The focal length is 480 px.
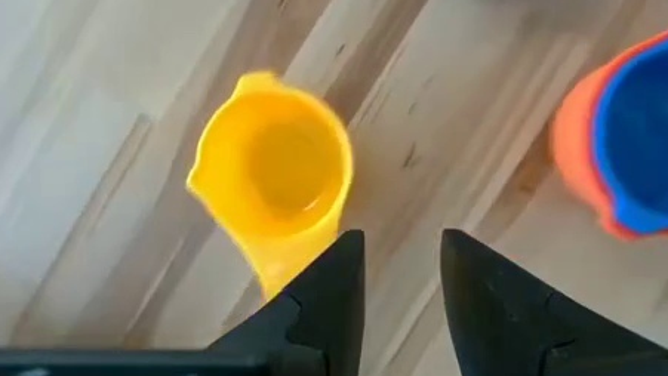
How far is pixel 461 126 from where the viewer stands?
253 mm

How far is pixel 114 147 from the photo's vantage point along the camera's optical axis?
272 mm

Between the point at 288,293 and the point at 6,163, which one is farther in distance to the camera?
the point at 6,163

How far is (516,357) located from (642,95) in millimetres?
207

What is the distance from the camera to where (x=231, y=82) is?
264 millimetres

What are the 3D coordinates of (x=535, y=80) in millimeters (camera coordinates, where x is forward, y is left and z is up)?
(248, -108, 57)

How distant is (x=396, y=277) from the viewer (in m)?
0.261

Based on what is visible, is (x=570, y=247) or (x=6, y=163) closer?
(x=570, y=247)

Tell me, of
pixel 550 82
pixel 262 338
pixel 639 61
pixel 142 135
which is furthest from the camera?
pixel 142 135

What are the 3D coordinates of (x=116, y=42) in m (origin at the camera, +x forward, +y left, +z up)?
(0.269, 0.120, 0.081)

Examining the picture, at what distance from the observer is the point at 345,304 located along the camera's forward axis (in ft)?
0.239

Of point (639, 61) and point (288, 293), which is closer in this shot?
point (288, 293)

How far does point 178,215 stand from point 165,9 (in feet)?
0.372

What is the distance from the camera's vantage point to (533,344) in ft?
0.200

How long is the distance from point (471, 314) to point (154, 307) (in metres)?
0.232

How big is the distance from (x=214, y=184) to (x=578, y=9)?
20.9 cm

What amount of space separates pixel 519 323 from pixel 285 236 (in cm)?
17.0

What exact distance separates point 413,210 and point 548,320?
0.194 meters

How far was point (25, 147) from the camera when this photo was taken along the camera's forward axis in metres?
0.277

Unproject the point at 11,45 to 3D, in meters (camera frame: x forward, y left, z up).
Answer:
(0.274, 0.180, 0.080)

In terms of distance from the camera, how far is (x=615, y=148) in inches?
8.76

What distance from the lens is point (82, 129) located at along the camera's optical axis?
27.3cm

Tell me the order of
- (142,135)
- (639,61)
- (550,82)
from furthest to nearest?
(142,135) → (550,82) → (639,61)
